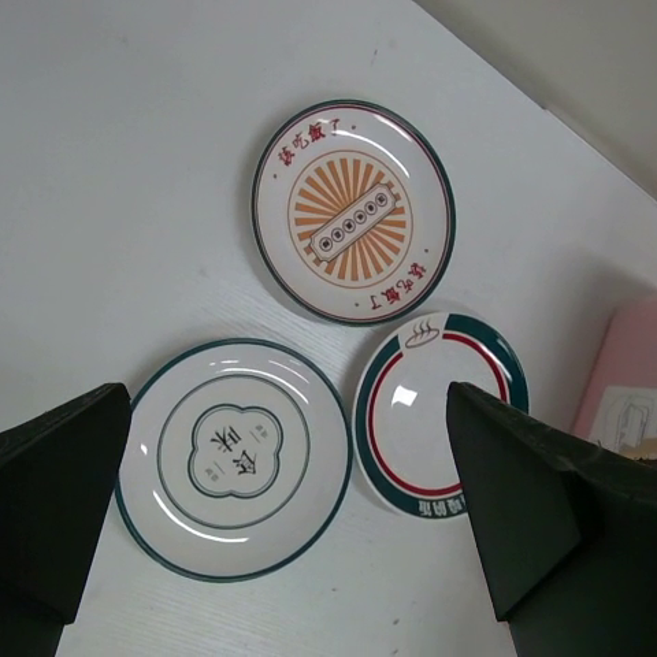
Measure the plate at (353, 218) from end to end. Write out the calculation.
True size ≈ 17.6 cm
Endpoints: (353, 100), (353, 323)
Apparent size = 323 - 100 = 223 px
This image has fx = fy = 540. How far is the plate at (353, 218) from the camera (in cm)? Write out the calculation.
Depth = focal length × true size / apparent size = 540 × 17.6 / 223 = 42.6 cm
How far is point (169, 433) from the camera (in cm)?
38.6
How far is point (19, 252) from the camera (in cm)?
35.5
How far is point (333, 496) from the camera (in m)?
0.43
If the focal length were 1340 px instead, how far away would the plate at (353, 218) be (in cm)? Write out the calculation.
Depth = focal length × true size / apparent size = 1340 × 17.6 / 223 = 105.8 cm
